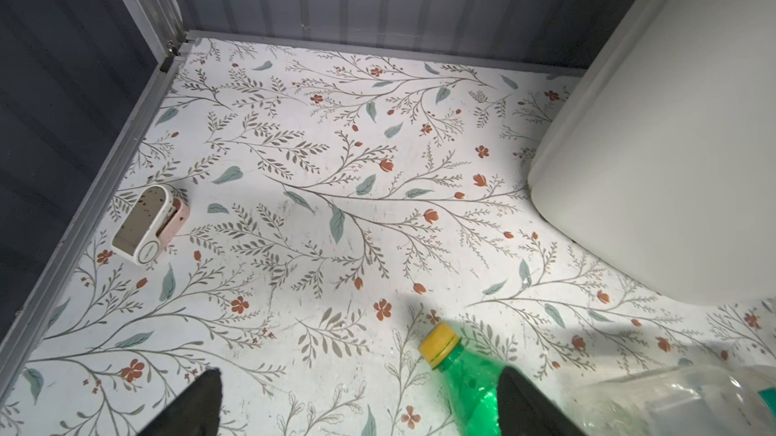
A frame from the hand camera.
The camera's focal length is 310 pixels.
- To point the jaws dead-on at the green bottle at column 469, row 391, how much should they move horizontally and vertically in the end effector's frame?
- Right by 8 centimetres and down by 11 centimetres.
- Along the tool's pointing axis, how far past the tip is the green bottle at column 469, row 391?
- 7 centimetres.
